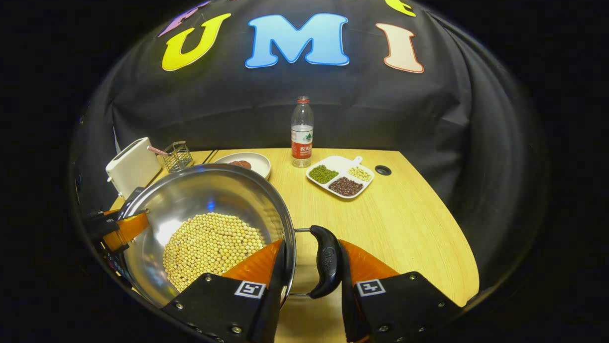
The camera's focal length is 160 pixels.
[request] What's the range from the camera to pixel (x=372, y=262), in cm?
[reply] Its depth is about 8.6 centimeters.
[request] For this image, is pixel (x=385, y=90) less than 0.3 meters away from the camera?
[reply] No.
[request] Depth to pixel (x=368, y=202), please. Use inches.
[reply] 13.8 inches from the camera.
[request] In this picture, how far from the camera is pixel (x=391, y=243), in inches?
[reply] Around 9.7 inches.
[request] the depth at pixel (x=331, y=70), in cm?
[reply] Looks like 42.7 centimeters.
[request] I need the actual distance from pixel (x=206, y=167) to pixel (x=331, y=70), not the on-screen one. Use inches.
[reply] About 19.5 inches.
